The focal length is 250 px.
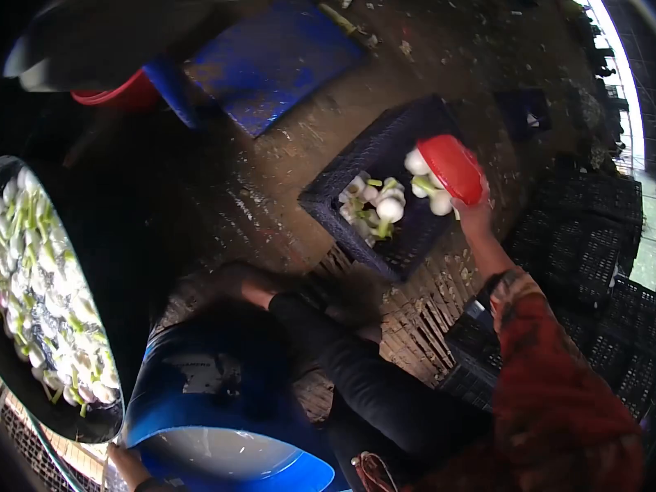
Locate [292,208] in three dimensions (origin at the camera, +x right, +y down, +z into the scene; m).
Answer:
(-0.101, -0.104, 0.699)

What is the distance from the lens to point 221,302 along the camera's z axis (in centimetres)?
64.0

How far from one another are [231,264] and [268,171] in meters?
0.27

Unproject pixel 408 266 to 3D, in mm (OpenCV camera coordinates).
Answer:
(206, 53, 623)

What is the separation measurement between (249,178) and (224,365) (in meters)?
0.47

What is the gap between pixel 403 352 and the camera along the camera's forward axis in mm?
1023

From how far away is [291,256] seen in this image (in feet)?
2.42

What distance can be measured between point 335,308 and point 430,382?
876mm

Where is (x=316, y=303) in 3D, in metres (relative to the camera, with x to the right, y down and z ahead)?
(-0.038, 0.184, 0.786)

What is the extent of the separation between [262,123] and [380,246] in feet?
1.57

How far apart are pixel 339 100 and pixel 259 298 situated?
621mm

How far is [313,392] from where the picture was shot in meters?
0.89

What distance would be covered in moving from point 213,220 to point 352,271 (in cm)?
45.6

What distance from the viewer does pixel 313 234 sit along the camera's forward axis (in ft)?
2.44

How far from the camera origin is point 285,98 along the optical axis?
1.728 ft

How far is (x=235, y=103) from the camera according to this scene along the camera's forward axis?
49.4 centimetres

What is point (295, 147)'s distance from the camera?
667 millimetres

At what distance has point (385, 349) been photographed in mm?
976
